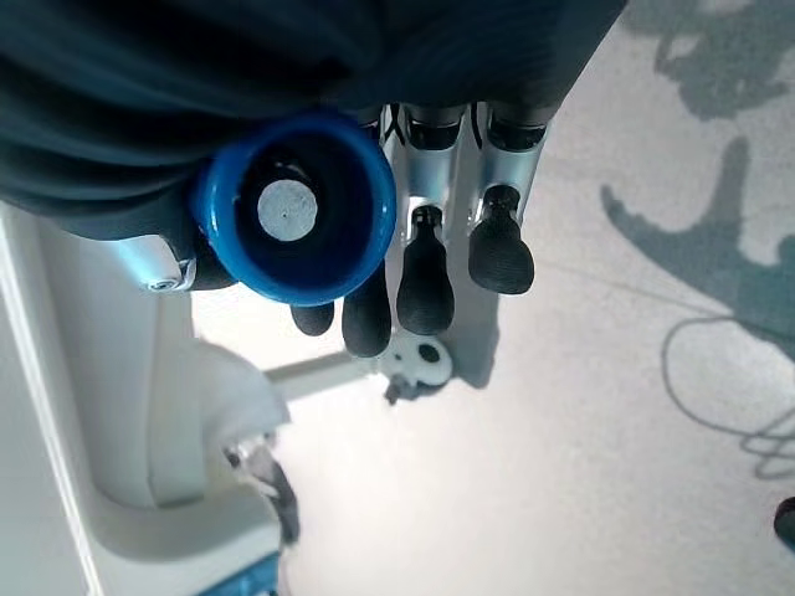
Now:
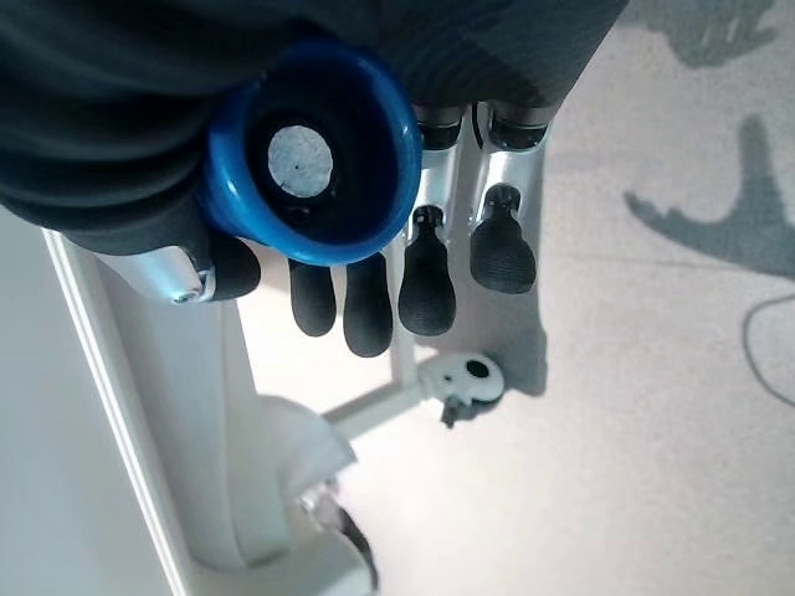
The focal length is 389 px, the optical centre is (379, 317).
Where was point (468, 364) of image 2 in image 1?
[421, 347]
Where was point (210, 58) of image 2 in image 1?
on the gripper
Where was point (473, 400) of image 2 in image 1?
[419, 382]
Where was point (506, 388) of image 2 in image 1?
[452, 375]
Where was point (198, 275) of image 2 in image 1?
on the gripper
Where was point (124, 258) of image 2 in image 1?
on the gripper
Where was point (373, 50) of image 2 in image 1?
on the gripper
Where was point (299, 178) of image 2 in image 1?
moved
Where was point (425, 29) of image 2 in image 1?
on the gripper
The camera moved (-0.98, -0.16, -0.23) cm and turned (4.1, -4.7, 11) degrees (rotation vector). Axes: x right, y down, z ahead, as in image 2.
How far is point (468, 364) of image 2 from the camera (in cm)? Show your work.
Match in image 1: (421, 347)
Lens distortion: small
With the camera's turn undone = (421, 347) rotated by (-4.1, 4.7, -11) degrees = (462, 364)
Parallax in x = 462 - 468 = -6 px, too small to triangulate
Estimated depth ≈ 61.7 cm
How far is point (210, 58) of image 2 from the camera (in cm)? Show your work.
Match in image 1: it moves with the camera, so can't triangulate
Estimated depth ≈ 4.5 cm
